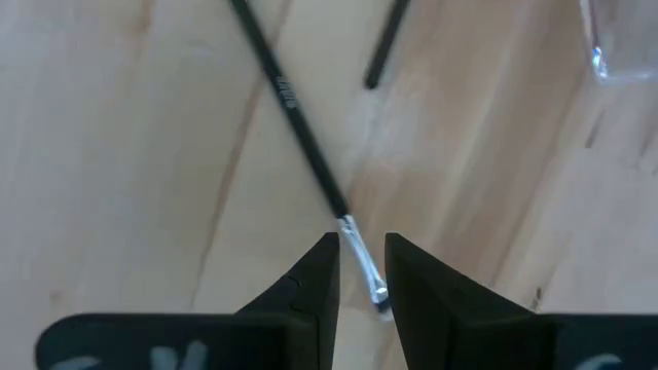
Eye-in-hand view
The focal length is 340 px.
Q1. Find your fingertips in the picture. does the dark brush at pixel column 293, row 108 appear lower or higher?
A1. Higher

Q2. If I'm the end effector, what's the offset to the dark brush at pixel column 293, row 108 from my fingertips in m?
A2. Left: 0.024 m, up: 0.039 m, forward: 0.030 m

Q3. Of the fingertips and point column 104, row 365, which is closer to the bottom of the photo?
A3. Point column 104, row 365

